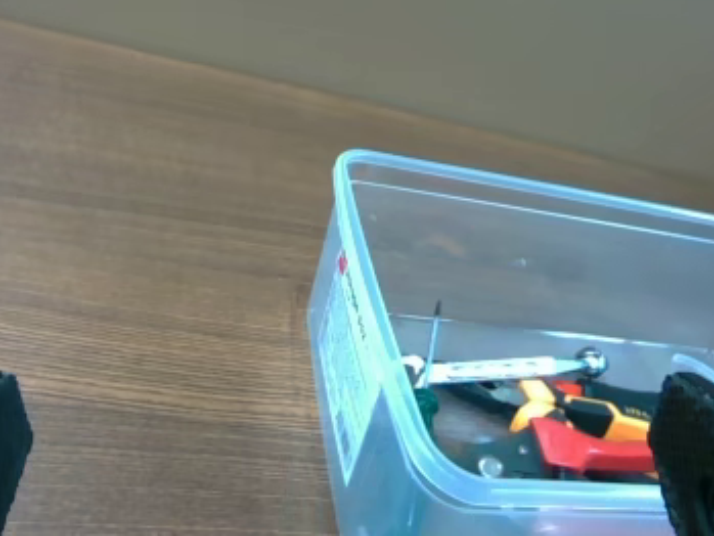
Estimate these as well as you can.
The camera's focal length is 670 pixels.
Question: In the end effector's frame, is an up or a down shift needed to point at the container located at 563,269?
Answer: down

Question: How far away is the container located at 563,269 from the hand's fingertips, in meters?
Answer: 0.315

